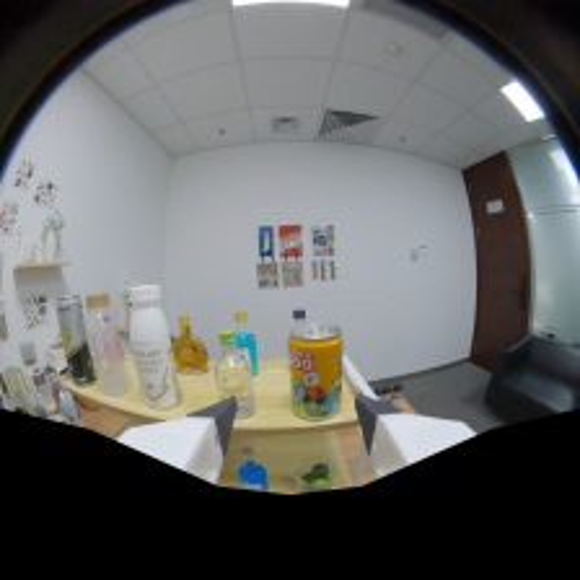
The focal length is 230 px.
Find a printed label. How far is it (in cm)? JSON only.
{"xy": [314, 374], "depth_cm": 20.2}
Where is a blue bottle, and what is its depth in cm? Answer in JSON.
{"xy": [244, 345], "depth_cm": 31.7}
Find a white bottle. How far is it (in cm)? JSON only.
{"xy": [154, 348], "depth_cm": 21.1}
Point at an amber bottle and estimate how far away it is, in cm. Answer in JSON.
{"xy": [190, 345], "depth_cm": 32.3}
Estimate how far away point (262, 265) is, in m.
1.998
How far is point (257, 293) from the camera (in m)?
2.015
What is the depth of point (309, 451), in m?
0.338
